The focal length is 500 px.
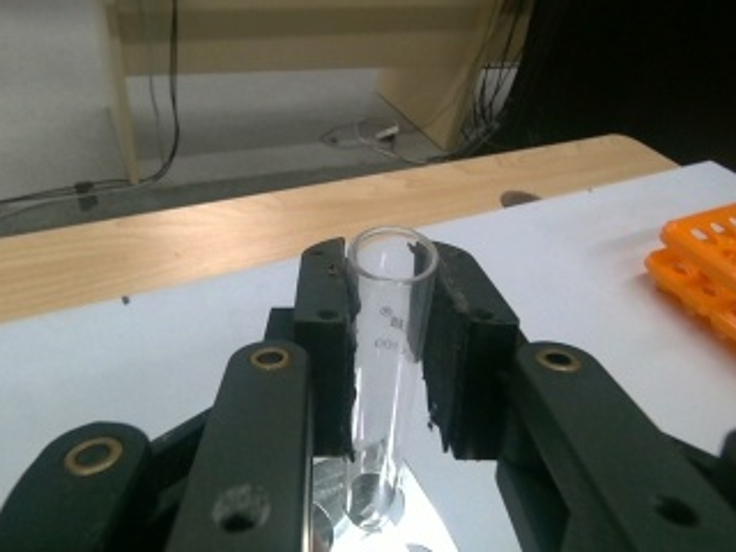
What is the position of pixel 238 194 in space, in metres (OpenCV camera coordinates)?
(-0.400, -0.250, 1.507)

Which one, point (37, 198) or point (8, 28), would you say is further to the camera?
point (8, 28)

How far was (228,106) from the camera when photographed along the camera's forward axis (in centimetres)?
194.2

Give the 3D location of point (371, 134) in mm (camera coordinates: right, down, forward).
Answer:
(10, -554, 1964)

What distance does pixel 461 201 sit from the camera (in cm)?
45.2

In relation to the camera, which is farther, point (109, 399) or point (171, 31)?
point (171, 31)

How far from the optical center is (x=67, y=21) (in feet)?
7.639

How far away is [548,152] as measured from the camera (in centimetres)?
55.8

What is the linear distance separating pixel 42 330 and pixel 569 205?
39.9 cm

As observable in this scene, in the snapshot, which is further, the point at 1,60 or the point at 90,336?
the point at 1,60

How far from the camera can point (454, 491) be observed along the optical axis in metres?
0.228

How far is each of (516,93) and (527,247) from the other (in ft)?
3.972

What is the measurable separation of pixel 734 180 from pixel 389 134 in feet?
5.078

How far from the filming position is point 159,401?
231mm

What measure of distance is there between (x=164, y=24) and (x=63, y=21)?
5.253 ft

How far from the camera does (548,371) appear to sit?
7.1 centimetres

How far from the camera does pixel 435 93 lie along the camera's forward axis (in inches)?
76.69
